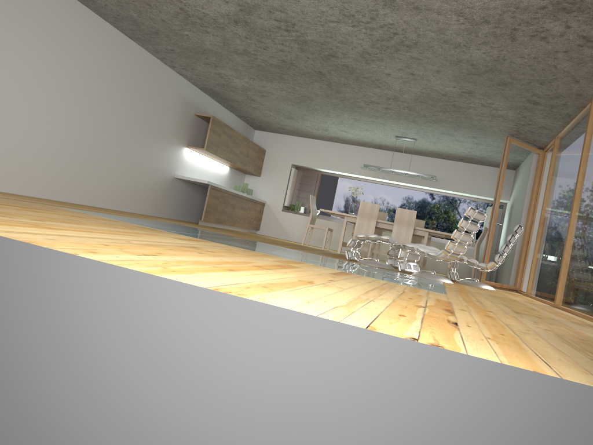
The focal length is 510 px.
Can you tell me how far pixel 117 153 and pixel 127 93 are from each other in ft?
2.93

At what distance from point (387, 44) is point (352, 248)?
9.21 ft

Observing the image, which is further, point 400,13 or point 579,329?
point 400,13

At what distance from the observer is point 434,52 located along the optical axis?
18.3 feet

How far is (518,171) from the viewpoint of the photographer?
8.38m

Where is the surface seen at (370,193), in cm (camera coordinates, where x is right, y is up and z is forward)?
(174, 32, 1202)

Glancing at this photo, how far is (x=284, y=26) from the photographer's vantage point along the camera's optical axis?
572cm

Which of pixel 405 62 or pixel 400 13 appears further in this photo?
pixel 405 62

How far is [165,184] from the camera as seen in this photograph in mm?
9002

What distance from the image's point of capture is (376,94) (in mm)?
7520

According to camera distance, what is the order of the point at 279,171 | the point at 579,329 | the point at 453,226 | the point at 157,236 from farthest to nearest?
the point at 279,171
the point at 453,226
the point at 157,236
the point at 579,329

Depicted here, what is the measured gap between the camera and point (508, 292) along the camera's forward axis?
7444mm

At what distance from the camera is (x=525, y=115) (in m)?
7.05

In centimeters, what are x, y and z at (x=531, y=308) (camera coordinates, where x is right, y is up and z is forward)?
(207, -89, 452)

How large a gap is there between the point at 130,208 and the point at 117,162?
87cm

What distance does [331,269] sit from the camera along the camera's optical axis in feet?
13.4

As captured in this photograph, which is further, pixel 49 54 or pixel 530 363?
pixel 49 54

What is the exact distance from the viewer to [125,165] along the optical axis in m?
7.79

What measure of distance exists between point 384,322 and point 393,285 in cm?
207

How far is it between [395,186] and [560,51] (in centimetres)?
700

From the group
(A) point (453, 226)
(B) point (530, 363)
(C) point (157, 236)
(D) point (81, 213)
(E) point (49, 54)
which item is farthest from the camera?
(A) point (453, 226)

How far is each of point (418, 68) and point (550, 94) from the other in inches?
62.6

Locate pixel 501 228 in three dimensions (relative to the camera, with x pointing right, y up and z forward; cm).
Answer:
(329, -35, 826)
